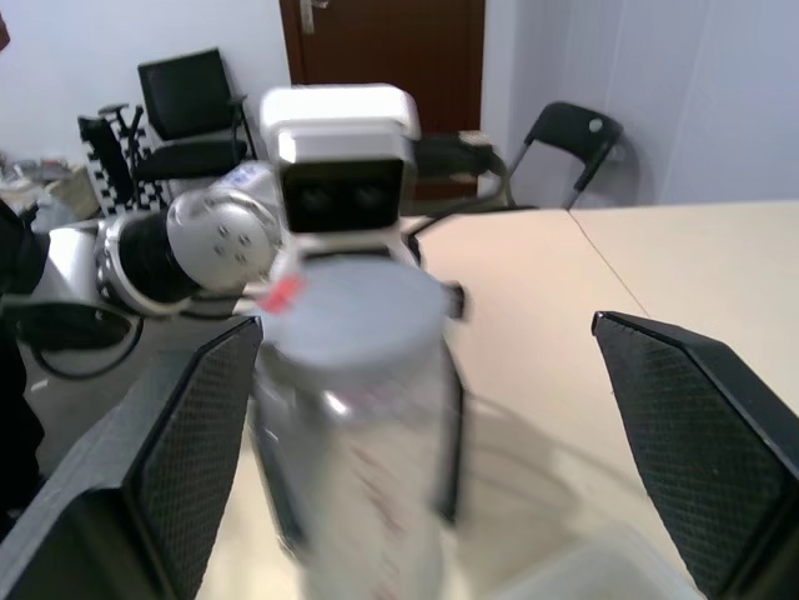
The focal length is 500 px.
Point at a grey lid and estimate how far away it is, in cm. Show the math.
Pixel: (365, 315)
Endpoints: (267, 339), (444, 293)
Size in pixels = √((444 - 267)² + (339 - 293)²) = 183 px
True size ≈ 4.5 cm
Distance = focal length × true size / size in pixels = 500 × 4.5 / 183 = 12.3 cm
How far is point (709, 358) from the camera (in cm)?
7.2
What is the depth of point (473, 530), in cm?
27.9
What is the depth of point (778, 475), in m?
0.057
